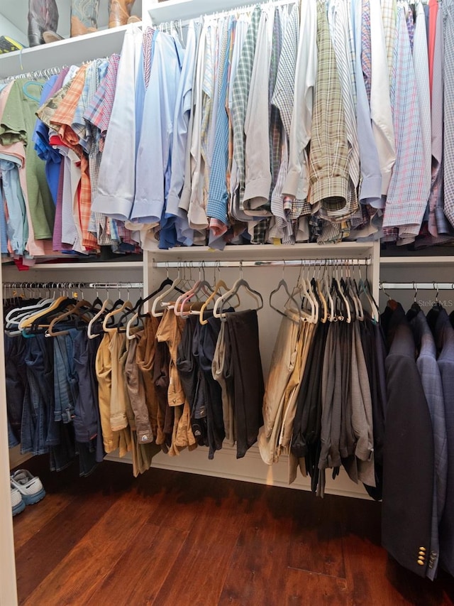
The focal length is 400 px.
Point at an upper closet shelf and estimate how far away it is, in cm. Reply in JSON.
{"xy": [269, 253], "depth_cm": 183.6}
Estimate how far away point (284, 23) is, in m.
1.393
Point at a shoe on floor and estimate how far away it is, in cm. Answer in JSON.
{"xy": [28, 486], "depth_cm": 183.6}
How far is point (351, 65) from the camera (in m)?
1.318
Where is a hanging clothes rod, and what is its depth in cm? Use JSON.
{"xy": [263, 263], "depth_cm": 160.9}
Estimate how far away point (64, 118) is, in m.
1.487
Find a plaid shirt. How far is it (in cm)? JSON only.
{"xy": [406, 145], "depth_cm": 128.2}
